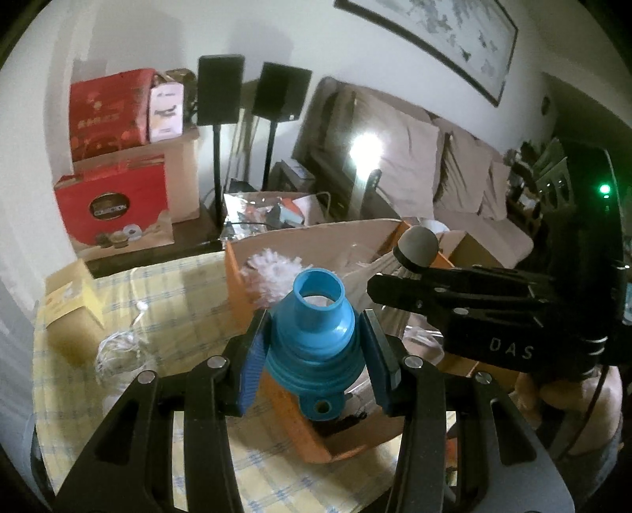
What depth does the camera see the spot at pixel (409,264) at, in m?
Maybe 0.133 m.
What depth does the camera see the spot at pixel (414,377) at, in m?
Maybe 0.067 m.
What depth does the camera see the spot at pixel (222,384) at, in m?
Maybe 0.068 m.
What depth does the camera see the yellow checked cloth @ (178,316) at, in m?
Maybe 0.272 m.
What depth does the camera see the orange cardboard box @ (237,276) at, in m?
Maybe 0.226 m.
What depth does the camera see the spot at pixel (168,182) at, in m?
Maybe 0.562 m.
